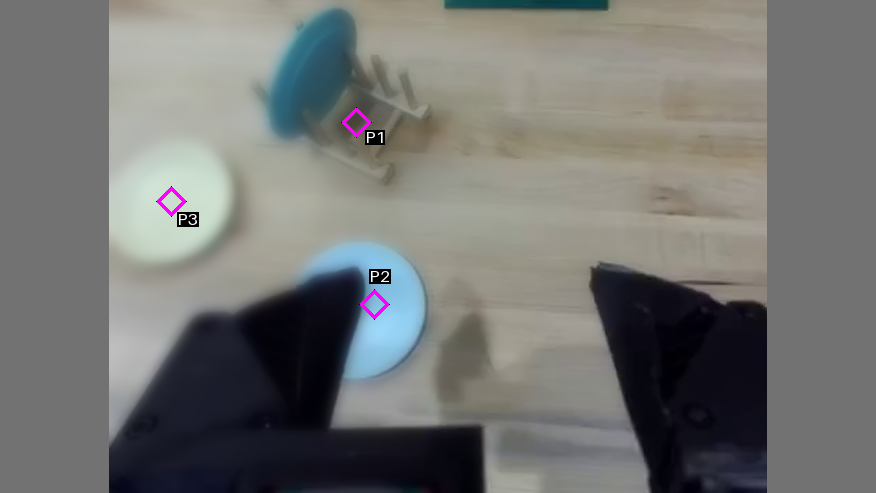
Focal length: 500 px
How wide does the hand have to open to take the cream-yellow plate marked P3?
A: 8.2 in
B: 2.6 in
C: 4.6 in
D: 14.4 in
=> C
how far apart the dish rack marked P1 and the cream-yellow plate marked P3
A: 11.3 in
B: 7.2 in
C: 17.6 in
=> B
